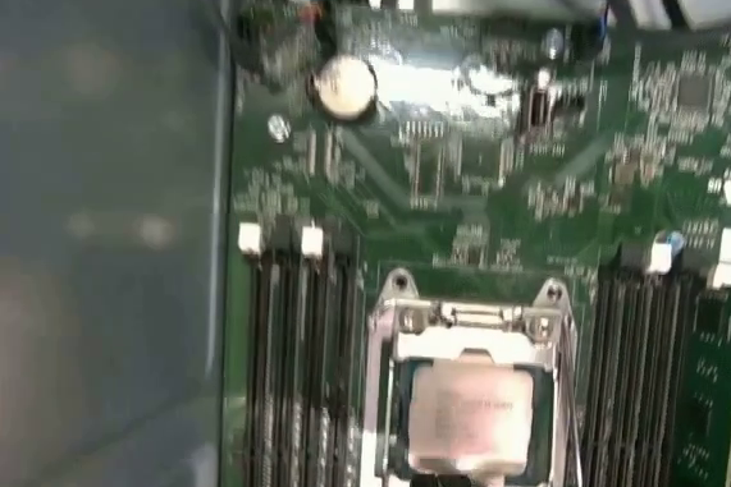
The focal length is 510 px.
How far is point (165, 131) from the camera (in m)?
0.14
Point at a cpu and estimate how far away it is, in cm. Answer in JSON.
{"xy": [470, 417], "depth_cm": 18.2}
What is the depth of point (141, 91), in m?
0.12
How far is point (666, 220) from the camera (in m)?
0.18
